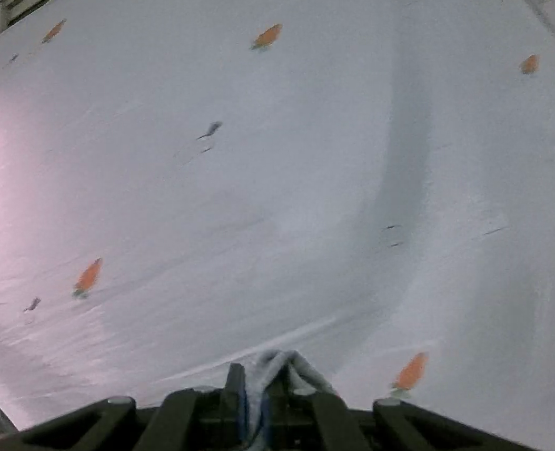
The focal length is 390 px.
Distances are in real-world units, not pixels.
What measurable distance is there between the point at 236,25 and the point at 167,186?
12.23 inches

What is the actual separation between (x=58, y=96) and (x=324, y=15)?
494mm

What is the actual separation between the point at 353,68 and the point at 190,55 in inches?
10.45

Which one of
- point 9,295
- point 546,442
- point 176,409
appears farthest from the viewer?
point 9,295

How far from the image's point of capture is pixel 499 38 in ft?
1.90

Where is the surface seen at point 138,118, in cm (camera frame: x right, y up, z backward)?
(-21.7, 17.5, -59.1)

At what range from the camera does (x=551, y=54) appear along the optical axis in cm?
56.2

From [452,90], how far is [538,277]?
310 mm

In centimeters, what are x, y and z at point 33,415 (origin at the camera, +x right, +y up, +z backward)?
(-37.3, -28.2, -47.2)

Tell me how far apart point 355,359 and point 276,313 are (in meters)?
0.12

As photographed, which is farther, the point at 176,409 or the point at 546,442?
the point at 546,442

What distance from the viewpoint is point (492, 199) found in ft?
1.68

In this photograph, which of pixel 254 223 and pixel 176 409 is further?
pixel 254 223

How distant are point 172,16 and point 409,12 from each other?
1.383ft

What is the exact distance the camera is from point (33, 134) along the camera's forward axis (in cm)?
61.4

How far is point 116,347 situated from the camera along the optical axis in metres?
0.49

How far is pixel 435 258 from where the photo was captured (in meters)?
0.49

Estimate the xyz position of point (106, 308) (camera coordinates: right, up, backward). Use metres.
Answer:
(-0.239, -0.112, -0.510)

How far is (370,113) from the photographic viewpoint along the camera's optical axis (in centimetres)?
55.8

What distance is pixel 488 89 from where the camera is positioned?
1.823ft

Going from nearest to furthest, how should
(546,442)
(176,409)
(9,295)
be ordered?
1. (176,409)
2. (546,442)
3. (9,295)

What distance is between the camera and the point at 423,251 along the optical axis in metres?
0.50

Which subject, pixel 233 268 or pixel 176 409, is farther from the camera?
pixel 233 268
